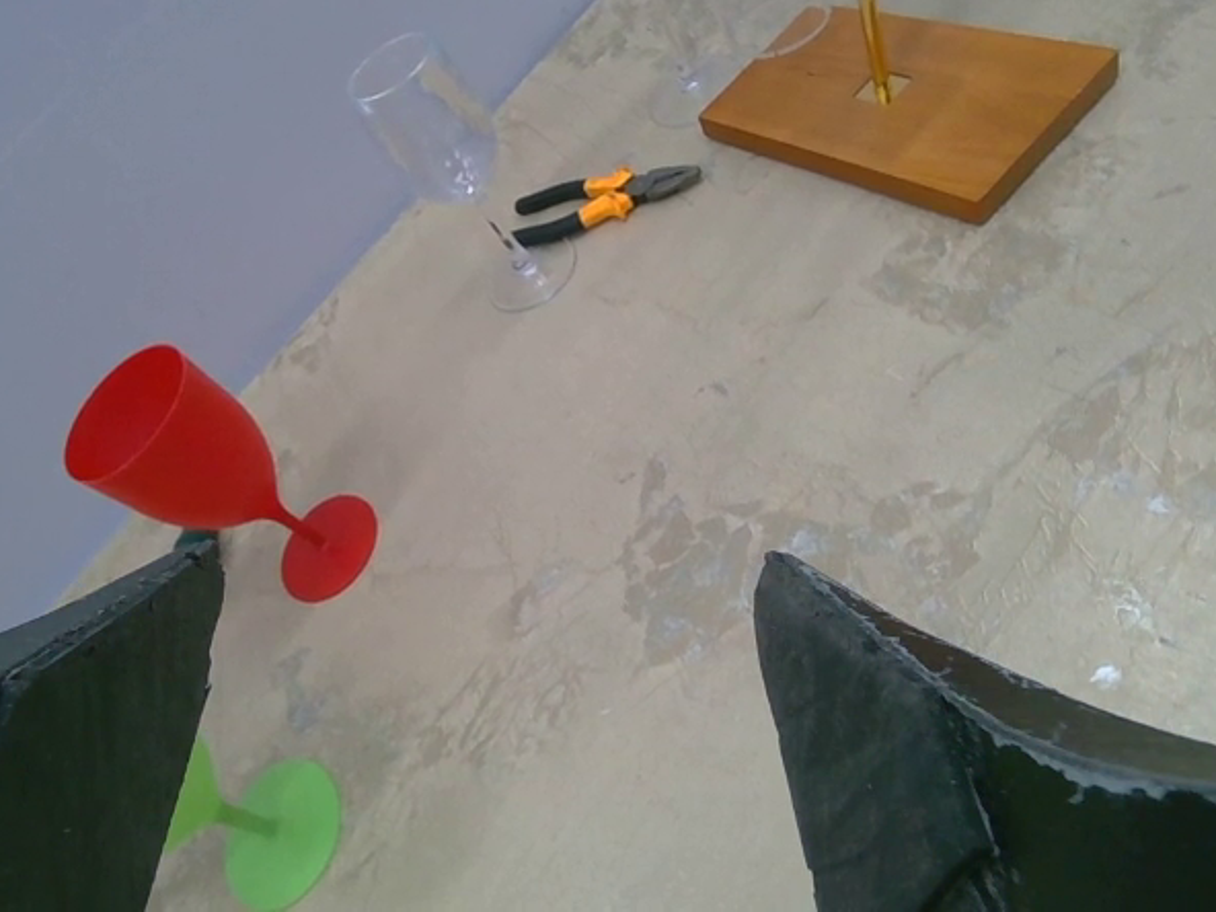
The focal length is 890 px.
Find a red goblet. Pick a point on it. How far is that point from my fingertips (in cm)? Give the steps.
Where the fingertips would meet: at (487, 572), depth ≈ 14.8 cm
Red goblet: at (167, 450), depth ≈ 42.7 cm
Ahead = object depth - fingertip depth = 42.7 - 14.8 = 27.9 cm
Right of the fingertips ≈ -17.1 cm
Down from the fingertips ≈ -1.3 cm
Straight-line distance = sqrt(ahead^2 + right^2 + down^2) = sqrt(27.9^2 + (-17.1)^2 + (-1.3)^2) = 32.7 cm
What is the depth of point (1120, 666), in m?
0.332
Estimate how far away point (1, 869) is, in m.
0.085
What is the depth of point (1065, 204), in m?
0.454
